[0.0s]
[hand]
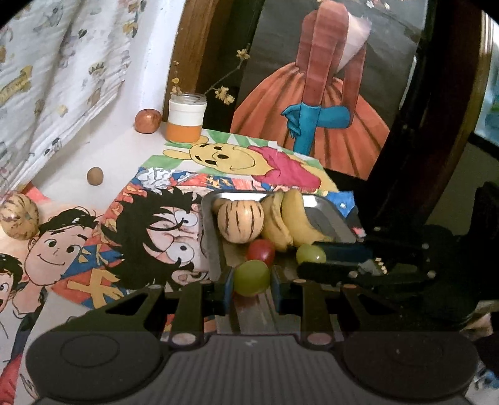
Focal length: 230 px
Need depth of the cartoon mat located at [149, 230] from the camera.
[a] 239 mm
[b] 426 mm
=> [a] 239 mm
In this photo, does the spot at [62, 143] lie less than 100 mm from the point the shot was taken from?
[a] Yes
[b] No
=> [b] No
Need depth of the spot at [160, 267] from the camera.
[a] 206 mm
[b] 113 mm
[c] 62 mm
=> [a] 206 mm
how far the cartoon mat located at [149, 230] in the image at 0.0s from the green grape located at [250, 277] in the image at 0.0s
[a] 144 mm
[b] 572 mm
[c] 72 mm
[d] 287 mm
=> [a] 144 mm
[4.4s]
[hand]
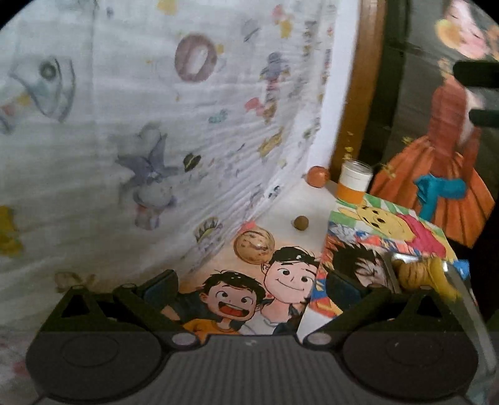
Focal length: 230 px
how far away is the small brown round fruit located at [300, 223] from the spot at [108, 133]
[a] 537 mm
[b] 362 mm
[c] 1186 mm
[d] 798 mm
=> [b] 362 mm
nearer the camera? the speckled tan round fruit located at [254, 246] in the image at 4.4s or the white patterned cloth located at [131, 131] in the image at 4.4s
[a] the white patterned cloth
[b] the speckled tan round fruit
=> [a] the white patterned cloth
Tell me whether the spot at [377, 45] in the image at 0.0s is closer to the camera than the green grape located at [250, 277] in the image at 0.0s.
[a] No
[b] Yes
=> [a] No
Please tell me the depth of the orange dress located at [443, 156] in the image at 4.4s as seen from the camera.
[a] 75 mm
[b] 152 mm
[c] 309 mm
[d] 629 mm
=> [d] 629 mm
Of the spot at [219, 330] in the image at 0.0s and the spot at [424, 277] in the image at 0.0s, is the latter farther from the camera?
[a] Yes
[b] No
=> [b] No
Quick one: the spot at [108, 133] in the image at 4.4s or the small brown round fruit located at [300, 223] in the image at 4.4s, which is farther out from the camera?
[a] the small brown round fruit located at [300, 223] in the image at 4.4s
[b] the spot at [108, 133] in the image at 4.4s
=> [a] the small brown round fruit located at [300, 223] in the image at 4.4s
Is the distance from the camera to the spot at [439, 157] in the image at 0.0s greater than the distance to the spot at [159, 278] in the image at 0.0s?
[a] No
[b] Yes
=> [b] Yes
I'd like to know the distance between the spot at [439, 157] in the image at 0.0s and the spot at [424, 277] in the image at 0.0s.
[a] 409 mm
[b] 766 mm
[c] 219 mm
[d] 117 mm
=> [b] 766 mm
